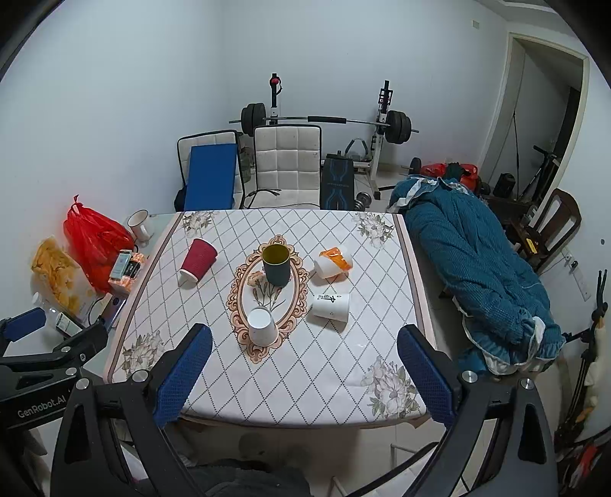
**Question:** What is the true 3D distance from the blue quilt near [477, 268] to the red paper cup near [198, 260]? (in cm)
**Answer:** 142.3 cm

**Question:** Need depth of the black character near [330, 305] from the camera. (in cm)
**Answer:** 56.1 cm

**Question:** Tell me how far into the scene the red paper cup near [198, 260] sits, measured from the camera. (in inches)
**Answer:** 25.5 in

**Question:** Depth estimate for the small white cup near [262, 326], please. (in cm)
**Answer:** 49.5 cm

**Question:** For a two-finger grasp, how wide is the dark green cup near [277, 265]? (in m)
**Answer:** 0.067 m

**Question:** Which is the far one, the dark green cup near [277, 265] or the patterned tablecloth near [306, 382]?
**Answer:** The dark green cup

